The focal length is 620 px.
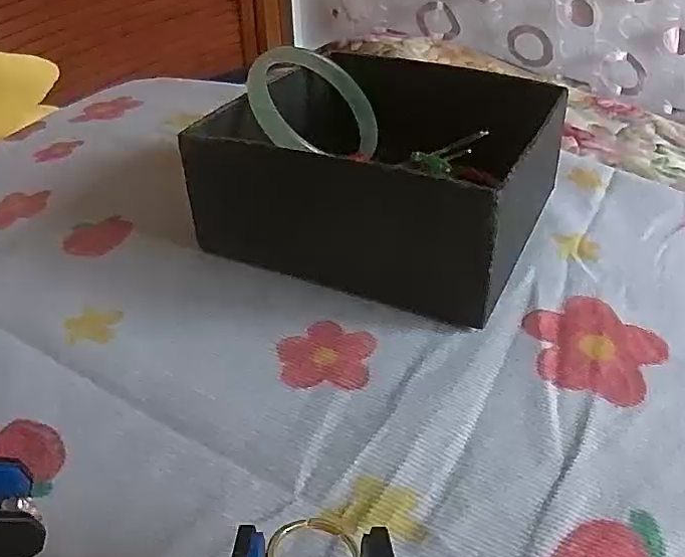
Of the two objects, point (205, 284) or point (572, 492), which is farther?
point (205, 284)

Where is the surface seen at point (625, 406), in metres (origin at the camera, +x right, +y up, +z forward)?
(0.095, -0.039, 0.188)

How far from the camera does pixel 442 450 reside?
17.6 centimetres

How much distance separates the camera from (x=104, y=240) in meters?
0.28

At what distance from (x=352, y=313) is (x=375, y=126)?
0.12m

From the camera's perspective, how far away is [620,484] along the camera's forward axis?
6.43 inches

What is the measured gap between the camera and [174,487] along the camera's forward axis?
167mm

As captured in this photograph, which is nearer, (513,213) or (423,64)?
(513,213)

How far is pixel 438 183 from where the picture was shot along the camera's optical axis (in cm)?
19.2

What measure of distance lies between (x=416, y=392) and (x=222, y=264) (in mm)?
106

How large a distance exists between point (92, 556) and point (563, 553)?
0.13 m

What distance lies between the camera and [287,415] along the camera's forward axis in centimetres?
18.8

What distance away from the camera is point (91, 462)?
0.569ft

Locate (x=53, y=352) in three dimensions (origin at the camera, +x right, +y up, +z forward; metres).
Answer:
(-0.110, -0.025, 0.217)

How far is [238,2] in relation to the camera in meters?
1.27

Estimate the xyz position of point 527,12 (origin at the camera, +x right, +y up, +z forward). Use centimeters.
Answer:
(61.2, 90.7, 187.6)

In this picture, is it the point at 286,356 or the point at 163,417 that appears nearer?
the point at 163,417

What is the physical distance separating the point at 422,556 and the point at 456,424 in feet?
0.16

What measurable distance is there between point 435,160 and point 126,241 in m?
0.15

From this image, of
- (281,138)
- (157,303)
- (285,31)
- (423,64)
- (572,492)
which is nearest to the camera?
(572,492)

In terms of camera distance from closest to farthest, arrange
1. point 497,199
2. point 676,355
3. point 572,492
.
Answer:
1. point 572,492
2. point 497,199
3. point 676,355

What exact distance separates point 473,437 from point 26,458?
0.14m

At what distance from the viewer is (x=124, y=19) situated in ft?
3.36
